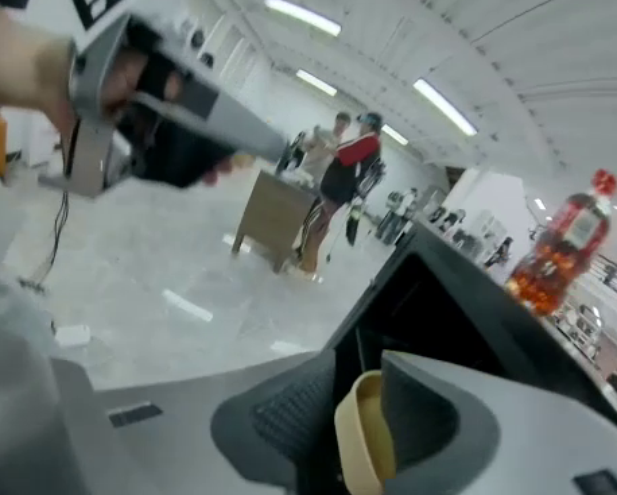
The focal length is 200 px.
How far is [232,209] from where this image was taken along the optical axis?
8.728ft

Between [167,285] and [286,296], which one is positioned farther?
[286,296]

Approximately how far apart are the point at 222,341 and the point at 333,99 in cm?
548.1

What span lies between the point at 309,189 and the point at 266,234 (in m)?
0.518

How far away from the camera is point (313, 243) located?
76.60 inches

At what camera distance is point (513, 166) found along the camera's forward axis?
2101 millimetres

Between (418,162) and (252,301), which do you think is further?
(418,162)

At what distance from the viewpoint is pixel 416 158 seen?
14.320 ft

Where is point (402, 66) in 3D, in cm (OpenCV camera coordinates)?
(122.5, -271.6, 221.1)

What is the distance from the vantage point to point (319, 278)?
2.218 m

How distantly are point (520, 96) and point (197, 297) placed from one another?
11.642 feet

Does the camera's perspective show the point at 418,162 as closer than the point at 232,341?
No

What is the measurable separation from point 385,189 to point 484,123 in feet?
8.966

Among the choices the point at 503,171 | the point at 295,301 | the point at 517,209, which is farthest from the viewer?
the point at 517,209

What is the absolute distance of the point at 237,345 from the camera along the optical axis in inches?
49.15

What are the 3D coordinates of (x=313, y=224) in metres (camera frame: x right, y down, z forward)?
(0.040, -0.210, 1.869)

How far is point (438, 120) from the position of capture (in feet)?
9.507

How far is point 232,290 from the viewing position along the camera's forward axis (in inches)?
63.42

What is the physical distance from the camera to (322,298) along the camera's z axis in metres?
1.957

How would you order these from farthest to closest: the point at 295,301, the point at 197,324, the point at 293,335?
the point at 295,301
the point at 293,335
the point at 197,324

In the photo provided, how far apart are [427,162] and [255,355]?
536.0 cm

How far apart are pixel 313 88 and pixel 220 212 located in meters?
4.180

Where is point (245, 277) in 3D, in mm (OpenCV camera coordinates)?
(-552, 256, 1797)
